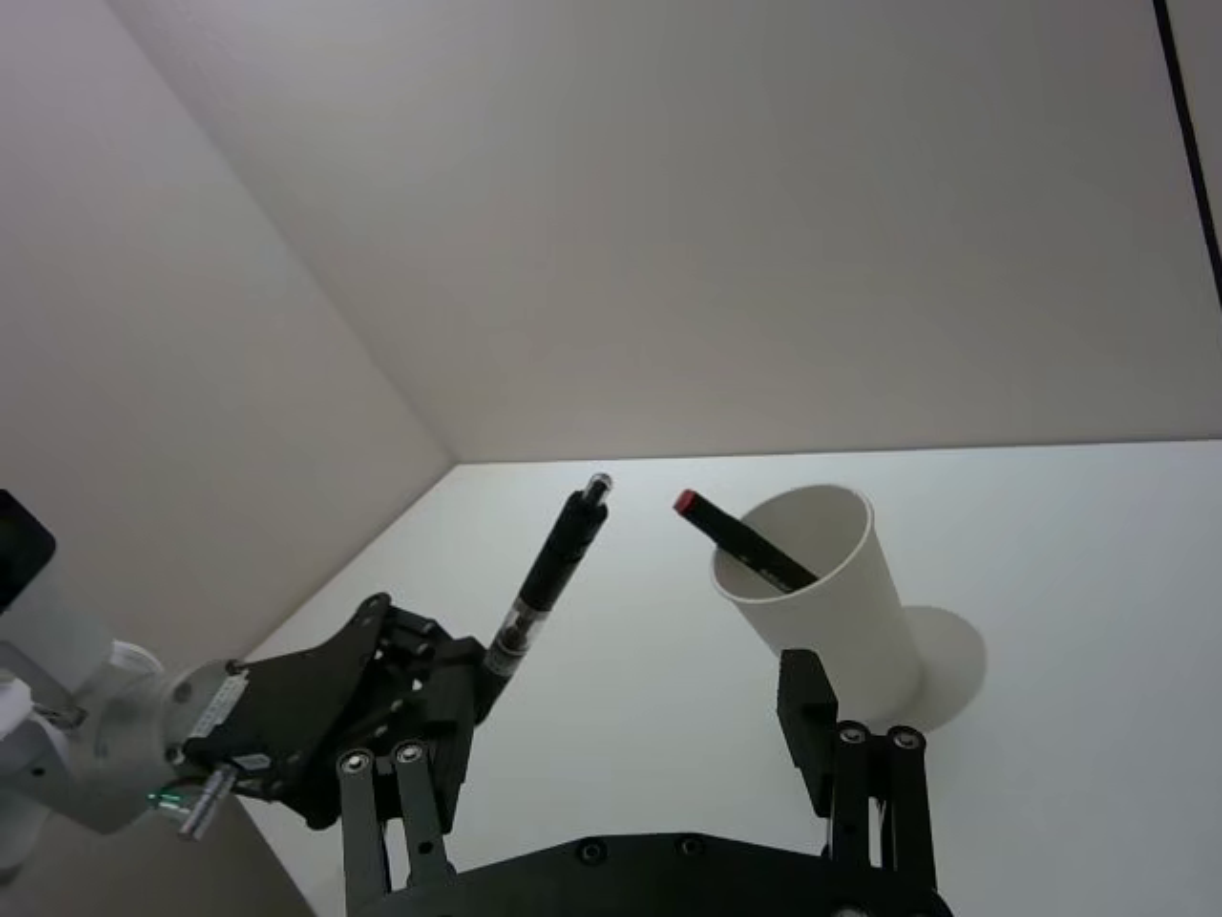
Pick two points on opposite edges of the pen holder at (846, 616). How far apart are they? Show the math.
Physical size ≈ 13.3 cm
Edges: (757, 506), (920, 686)
Size in pixels = √((920 - 757)² + (686 - 506)²) = 243 px
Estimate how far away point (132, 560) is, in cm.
85.0
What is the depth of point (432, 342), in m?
0.932
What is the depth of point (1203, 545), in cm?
39.3
